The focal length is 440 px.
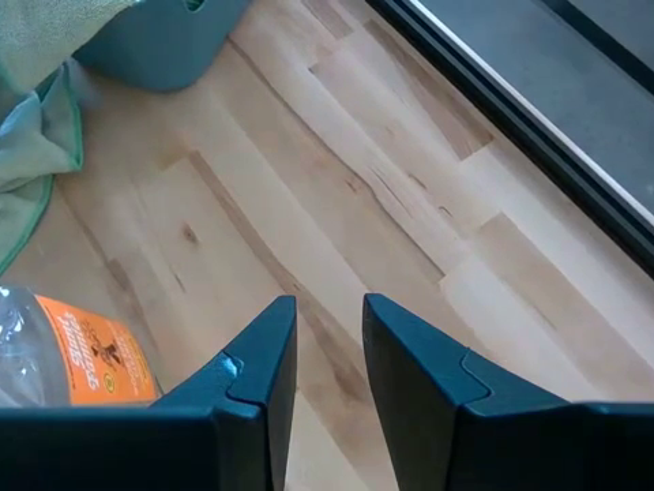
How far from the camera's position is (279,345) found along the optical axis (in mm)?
75

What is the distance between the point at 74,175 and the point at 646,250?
48.6 cm

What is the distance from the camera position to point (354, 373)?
0.34 meters

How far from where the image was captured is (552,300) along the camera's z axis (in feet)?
1.16

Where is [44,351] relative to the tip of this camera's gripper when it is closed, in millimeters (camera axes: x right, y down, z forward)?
(-142, 34, 97)

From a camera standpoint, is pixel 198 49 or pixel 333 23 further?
pixel 333 23

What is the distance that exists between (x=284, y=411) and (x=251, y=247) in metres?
0.30

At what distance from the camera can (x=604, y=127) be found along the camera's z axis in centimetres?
135.9

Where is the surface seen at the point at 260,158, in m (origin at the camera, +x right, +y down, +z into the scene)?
(-0.060, -0.078, 0.398)

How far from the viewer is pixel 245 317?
0.35m

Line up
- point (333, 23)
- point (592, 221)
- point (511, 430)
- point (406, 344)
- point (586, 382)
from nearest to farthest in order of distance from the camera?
point (511, 430) → point (406, 344) → point (586, 382) → point (592, 221) → point (333, 23)

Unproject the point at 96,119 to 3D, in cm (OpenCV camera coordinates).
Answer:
(-22.3, -12.2, 41.1)

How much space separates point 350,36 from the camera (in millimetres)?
442

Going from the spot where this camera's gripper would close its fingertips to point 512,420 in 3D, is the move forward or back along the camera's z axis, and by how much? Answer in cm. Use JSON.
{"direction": "back", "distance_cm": 6.0}

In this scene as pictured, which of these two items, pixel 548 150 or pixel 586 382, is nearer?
pixel 586 382

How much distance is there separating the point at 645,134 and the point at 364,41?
1287 millimetres

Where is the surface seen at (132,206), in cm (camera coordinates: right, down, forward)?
(-17.3, -3.5, 38.1)

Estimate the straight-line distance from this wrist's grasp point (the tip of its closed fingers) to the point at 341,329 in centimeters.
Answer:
24.2

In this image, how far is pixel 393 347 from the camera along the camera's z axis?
84 millimetres

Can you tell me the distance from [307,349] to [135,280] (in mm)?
154

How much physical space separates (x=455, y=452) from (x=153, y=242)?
35.2 centimetres

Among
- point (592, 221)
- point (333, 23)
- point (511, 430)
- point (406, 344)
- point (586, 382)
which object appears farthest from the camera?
point (333, 23)

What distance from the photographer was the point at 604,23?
149.4cm

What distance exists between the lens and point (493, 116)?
1.335 ft

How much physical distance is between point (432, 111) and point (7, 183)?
1.242ft

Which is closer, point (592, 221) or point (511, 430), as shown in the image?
point (511, 430)

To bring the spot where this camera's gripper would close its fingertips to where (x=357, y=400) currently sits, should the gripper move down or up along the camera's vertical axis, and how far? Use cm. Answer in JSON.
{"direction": "down", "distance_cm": 9.6}
